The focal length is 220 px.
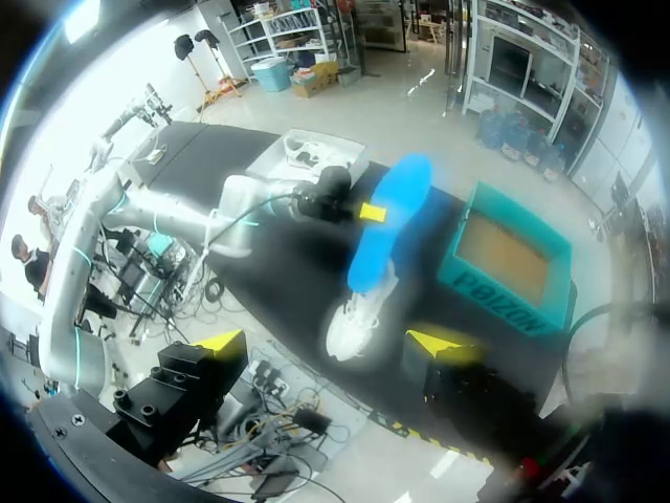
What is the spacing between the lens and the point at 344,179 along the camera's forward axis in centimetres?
41.7

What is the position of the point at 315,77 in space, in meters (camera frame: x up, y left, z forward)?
(2.515, 0.173, 2.403)

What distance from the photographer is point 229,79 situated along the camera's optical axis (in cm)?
325.3

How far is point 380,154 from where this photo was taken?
1.905 m

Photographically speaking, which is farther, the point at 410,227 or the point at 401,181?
the point at 410,227

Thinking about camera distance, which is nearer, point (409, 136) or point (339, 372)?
point (339, 372)

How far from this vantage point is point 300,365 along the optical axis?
1.188 meters

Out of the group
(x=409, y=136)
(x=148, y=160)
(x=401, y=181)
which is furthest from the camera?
(x=409, y=136)

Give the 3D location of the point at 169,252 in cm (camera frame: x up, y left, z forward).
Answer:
(1.8, 153.6, 174.1)

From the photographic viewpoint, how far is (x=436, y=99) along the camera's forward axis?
7.226 feet

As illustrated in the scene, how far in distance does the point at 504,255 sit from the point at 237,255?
2.518 ft

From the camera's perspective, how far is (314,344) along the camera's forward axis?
22.32 inches

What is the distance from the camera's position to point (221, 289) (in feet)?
5.166

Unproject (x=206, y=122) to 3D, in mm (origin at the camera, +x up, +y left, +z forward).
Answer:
(2481, 2281, 3162)

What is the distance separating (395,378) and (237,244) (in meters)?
0.507

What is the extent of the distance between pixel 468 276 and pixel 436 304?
13.5 centimetres

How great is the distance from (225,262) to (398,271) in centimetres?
58.4

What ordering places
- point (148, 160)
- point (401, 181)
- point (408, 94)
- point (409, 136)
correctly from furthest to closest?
point (408, 94) → point (409, 136) → point (148, 160) → point (401, 181)

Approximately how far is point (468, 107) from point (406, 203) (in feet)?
9.303

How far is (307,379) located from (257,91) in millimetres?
4537

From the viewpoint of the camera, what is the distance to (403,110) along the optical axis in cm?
215.9

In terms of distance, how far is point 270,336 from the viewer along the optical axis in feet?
4.345
